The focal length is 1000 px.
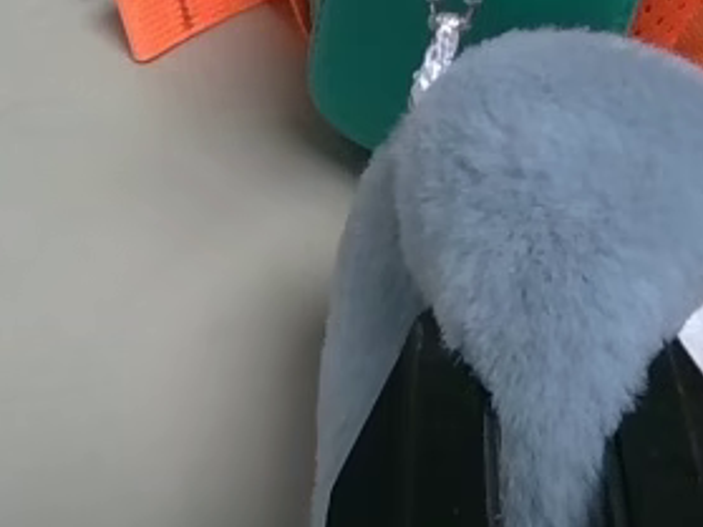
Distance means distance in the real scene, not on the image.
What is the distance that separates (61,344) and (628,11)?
0.387 ft

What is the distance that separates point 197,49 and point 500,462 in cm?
17.4

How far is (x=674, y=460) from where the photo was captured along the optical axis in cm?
8.4

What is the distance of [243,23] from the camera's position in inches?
9.89

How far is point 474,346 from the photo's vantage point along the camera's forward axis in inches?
3.86

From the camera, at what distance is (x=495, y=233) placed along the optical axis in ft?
0.338

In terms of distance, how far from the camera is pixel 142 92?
231 mm

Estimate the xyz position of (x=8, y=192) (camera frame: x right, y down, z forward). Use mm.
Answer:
(-67, -14, 208)

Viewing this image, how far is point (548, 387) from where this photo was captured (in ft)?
0.306

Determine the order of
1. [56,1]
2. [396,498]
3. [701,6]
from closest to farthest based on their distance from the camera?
1. [396,498]
2. [701,6]
3. [56,1]

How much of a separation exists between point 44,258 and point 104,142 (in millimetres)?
33

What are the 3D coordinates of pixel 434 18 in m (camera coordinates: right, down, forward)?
(0.016, -0.044, 0.181)

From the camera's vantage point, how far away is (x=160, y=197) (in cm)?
21.3

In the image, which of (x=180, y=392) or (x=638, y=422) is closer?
(x=638, y=422)

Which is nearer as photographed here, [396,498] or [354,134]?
[396,498]

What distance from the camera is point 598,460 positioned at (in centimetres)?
8.9

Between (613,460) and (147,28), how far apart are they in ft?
0.588

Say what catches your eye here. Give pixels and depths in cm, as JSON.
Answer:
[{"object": "plush charm", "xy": [575, 213], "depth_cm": 10.2}]
